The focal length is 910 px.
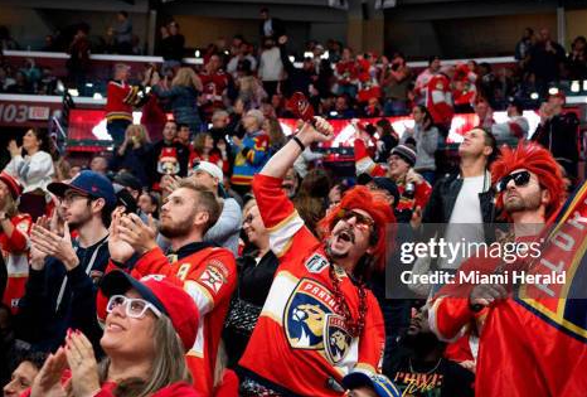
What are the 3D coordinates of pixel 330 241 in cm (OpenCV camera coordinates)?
(21, 24, 502)

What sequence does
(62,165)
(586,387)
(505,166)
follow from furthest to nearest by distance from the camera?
(62,165) > (505,166) > (586,387)

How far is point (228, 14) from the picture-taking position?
27.1 metres

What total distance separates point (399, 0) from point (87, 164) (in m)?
13.5

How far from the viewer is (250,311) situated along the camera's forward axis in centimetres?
508

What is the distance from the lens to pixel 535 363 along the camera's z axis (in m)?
3.99

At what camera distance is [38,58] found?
21.7 metres

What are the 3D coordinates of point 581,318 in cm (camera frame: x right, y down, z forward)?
(129, 54, 404)

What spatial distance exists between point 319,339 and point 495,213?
1.54 meters

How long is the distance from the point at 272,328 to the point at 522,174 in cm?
152

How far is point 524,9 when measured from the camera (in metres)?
25.2

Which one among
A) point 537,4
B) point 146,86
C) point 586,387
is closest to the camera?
point 586,387

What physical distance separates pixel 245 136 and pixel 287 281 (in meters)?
6.65

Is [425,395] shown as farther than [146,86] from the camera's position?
No

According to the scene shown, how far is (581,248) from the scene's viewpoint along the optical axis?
4.23 meters

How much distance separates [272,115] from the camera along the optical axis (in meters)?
12.5

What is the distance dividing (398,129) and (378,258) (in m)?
10.6

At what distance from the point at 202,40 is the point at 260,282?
2368 cm

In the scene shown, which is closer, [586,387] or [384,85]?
[586,387]

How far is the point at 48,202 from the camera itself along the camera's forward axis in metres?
8.38

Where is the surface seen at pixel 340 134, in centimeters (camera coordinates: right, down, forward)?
(81, -110, 1540)

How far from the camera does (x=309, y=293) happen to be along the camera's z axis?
4.55 m

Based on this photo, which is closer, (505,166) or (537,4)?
(505,166)
